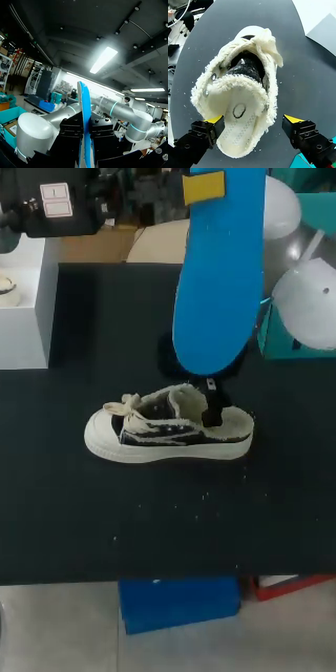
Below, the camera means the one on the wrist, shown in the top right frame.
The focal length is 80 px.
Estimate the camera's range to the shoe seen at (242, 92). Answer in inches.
around 6.2in

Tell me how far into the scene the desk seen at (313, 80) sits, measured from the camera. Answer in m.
around 0.192m

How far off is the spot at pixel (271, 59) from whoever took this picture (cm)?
around 9.9cm

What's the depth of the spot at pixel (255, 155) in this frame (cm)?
around 15.3cm

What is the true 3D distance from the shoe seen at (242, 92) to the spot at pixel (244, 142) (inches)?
around 4.1in

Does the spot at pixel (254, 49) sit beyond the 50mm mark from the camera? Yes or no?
yes

